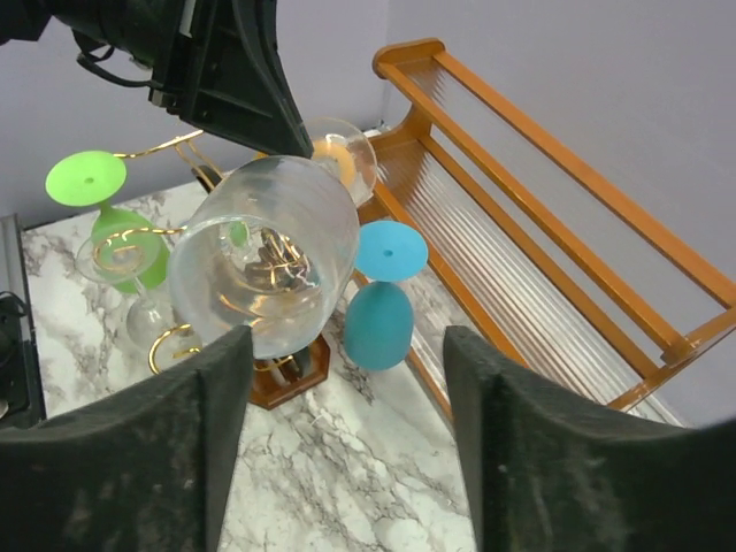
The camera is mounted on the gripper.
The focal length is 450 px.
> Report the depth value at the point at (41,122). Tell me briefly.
701 mm, roughly.
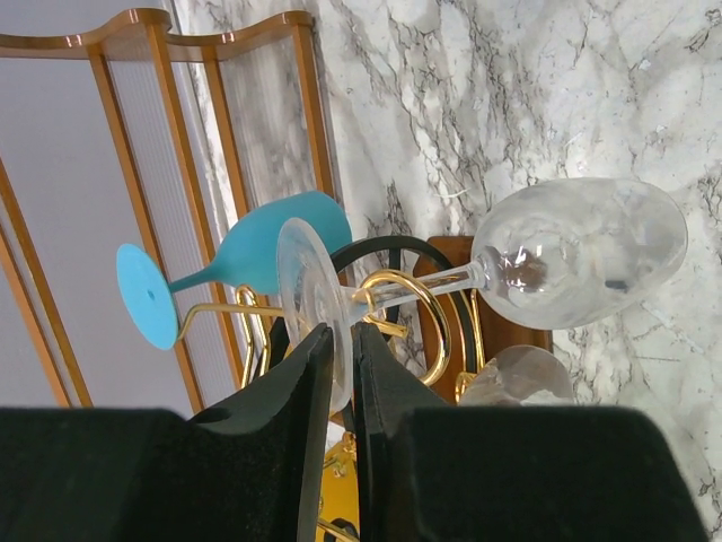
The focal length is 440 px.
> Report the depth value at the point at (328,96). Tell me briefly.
477 mm, roughly.
